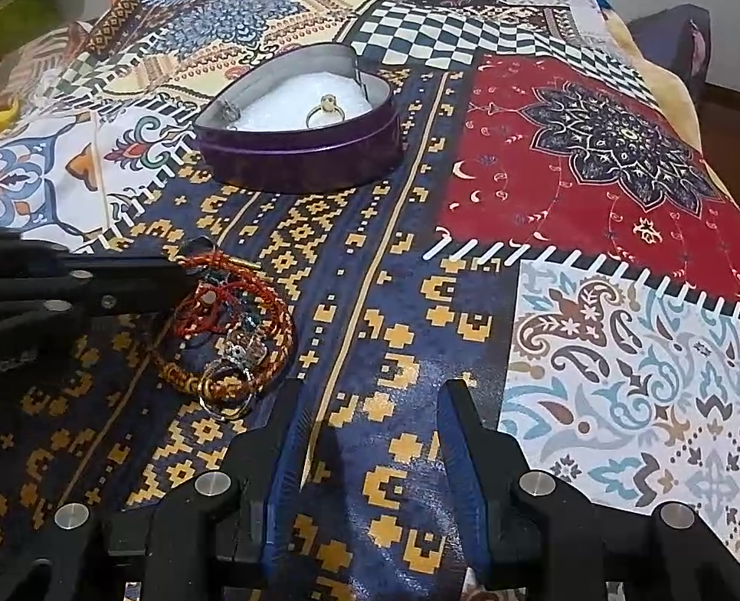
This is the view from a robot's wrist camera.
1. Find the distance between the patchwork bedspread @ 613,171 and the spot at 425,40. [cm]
Roughly 17.8 centimetres
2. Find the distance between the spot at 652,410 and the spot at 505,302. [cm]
Roughly 6.2 centimetres
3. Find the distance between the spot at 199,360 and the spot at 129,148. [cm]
Roughly 17.0 centimetres
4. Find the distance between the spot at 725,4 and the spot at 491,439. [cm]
Roughly 172.0 centimetres
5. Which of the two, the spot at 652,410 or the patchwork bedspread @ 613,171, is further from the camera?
The patchwork bedspread @ 613,171
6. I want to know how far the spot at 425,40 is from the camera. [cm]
Roughly 30.0 centimetres
